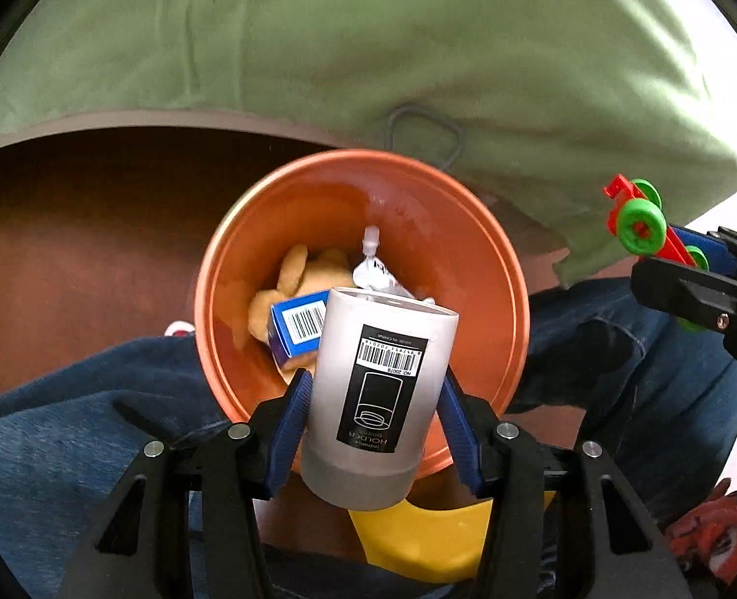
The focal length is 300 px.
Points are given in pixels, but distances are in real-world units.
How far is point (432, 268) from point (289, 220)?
0.153 m

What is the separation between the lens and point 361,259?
0.351m

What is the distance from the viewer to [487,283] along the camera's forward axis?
0.817 feet

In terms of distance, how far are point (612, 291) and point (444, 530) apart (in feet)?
1.049

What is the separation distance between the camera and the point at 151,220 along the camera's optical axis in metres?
0.398

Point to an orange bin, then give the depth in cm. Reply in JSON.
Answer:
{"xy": [475, 239], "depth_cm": 23.8}

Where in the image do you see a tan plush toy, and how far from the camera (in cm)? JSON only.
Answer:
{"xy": [295, 278], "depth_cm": 29.4}

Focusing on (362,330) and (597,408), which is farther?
(597,408)

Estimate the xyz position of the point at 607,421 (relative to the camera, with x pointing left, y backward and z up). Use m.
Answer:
(-0.237, -0.209, -0.121)

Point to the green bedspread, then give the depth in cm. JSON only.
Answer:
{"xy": [373, 58], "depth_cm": 14.5}

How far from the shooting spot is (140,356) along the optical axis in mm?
195

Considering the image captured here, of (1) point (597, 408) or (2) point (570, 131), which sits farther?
(1) point (597, 408)

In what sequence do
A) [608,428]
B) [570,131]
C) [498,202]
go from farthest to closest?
[498,202], [608,428], [570,131]

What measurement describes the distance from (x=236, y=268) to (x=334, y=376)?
0.512ft

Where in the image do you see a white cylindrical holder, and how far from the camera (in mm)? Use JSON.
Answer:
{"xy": [378, 395], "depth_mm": 85}

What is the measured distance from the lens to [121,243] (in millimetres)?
382

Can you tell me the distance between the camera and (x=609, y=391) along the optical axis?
216 millimetres

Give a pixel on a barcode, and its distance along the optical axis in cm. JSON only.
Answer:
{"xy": [297, 327], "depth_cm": 24.8}

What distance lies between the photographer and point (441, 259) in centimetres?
29.1

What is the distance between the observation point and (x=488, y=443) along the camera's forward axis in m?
0.071

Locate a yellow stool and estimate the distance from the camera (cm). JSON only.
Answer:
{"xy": [421, 541], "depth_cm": 22.5}

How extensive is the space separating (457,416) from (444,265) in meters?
0.224

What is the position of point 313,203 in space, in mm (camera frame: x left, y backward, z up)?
(47, -244, 82)
